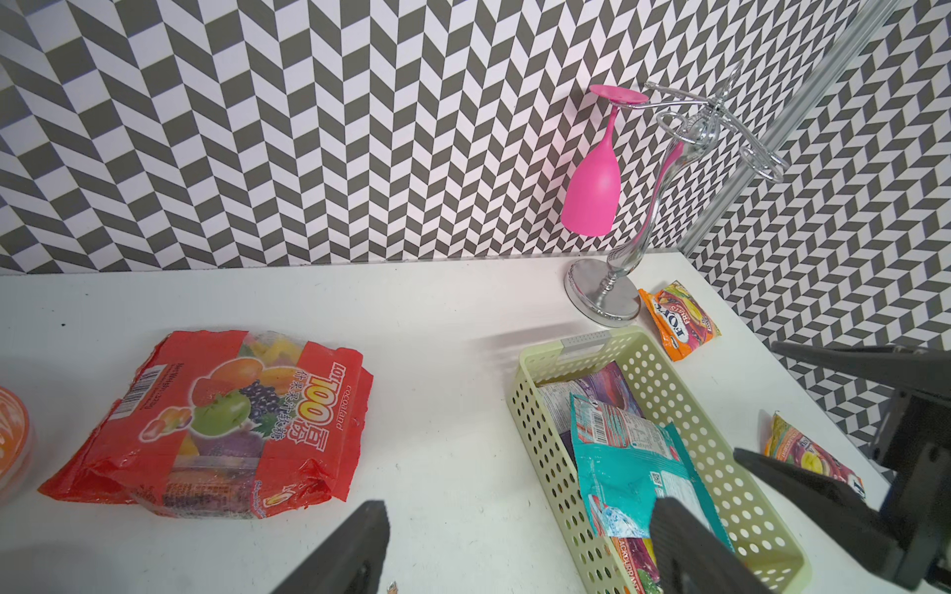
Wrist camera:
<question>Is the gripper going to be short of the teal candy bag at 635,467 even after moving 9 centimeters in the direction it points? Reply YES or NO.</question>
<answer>YES</answer>
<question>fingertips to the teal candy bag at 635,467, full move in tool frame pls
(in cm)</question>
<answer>right 14.2 centimeters / down 20.3 centimeters / forward 18.3 centimeters</answer>
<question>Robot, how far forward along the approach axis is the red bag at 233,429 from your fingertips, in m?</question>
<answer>0.136 meters</answer>
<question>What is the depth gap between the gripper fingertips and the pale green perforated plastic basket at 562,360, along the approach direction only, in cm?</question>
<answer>29.0 centimeters</answer>
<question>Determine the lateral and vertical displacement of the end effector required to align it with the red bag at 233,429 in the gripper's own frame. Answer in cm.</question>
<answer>left 21.4 centimeters / down 10.9 centimeters</answer>
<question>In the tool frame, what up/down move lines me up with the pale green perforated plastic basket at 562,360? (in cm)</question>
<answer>down 15.0 centimeters</answer>
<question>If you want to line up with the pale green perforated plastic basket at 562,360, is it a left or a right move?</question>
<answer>right</answer>
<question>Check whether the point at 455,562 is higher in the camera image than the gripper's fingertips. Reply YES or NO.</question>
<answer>NO</answer>
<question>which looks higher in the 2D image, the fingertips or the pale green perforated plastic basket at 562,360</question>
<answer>the pale green perforated plastic basket at 562,360</answer>
